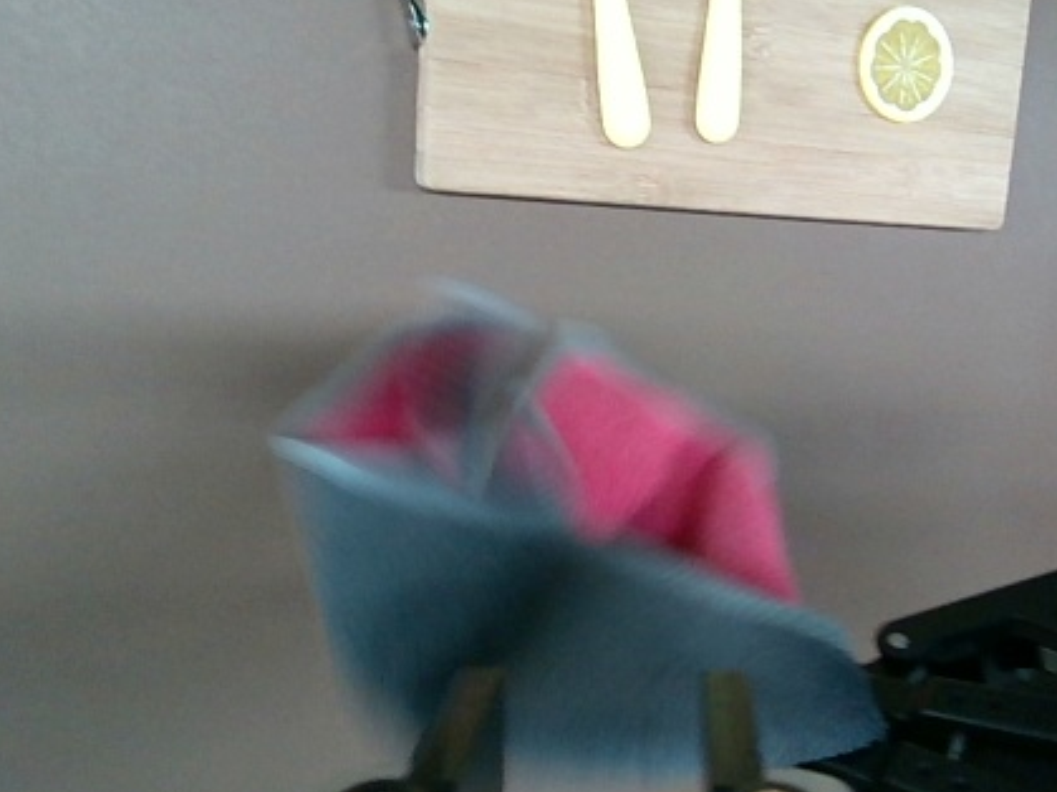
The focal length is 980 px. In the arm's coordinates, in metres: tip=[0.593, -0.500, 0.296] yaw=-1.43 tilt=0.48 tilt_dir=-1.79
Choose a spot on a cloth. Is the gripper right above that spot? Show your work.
Cloth: at (543, 548)
Going straight down, the gripper lands at: (577, 690)
Offset right in the picture ≈ -0.003 m
Offset up in the picture ≈ 0.026 m
Picture right, in the arm's axes = (cos(yaw), sin(yaw)) = (cos(-1.43), sin(-1.43)) = (0.140, -0.990)
Picture up, in the arm's axes = (-sin(yaw), cos(yaw)) = (0.990, 0.140)
Move = offset right · picture right + offset up · picture up = -0.003 · (0.140, -0.990) + 0.026 · (0.990, 0.140) = (0.025, 0.007) m
Target = tip + move = (0.593, -0.500) + (0.025, 0.007) = (0.618, -0.493) m
Distance to move = √(0.025² + 0.007²) = 0.026 m
Lined up (within 0.02 m)? 0.026 ≥ 0.02, so no
